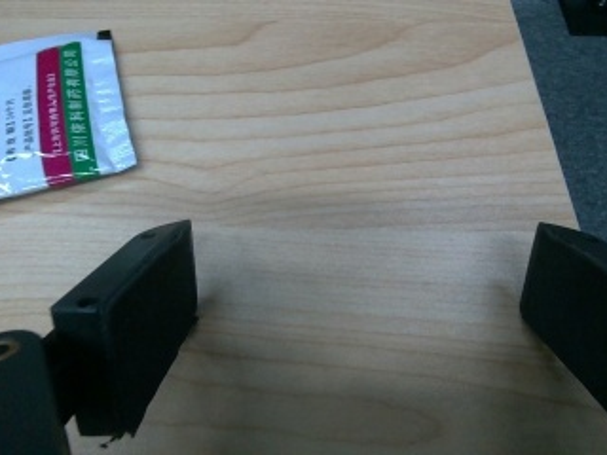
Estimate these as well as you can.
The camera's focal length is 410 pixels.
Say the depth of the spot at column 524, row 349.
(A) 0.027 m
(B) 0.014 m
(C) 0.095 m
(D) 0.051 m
(C)
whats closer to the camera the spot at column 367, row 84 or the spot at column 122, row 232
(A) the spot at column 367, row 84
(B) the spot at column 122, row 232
(B)
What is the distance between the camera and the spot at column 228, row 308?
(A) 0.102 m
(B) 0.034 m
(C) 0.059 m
(A)
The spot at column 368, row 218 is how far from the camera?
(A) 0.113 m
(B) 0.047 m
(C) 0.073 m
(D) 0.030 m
(A)
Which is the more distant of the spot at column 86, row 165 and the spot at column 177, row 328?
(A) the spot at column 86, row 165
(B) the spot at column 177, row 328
(A)
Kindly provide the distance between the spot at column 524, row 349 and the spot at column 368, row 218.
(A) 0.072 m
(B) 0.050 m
(B)
